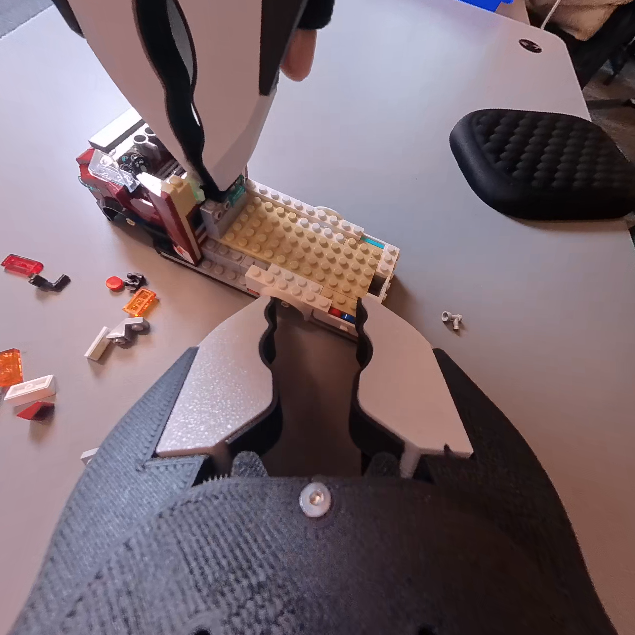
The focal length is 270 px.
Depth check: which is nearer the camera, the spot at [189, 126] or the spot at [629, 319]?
spot at [189, 126]
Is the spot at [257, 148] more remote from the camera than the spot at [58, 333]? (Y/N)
Y
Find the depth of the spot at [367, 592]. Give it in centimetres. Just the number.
4.0
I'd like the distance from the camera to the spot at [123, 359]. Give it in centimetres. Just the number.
13.6
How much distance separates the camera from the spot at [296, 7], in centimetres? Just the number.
7.2
